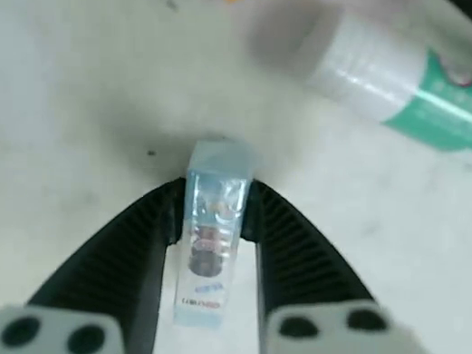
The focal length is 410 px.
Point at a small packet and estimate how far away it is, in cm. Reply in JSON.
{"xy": [220, 171], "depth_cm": 10.7}
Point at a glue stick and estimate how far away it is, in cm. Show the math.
Position in the image: (363, 65)
Endpoints: (394, 128), (432, 51)
Apparent size = sqrt((432 - 394)**2 + (128 - 51)**2) = 86 px
Actual size ~ 2.0 cm
Depth = focal length * actual size / apparent size = 410 * 2.0 / 86 = 9.5 cm
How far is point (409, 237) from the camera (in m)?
0.13
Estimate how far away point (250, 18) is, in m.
0.10
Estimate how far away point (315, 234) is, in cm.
10.0
